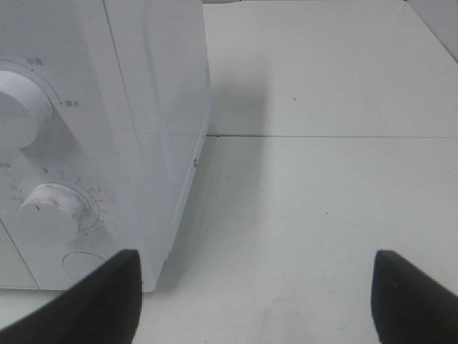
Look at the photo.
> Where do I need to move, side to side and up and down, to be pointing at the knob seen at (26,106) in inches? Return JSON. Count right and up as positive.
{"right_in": -4.4, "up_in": 1.2}
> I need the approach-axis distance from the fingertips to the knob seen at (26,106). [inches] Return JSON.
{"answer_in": 3.9}
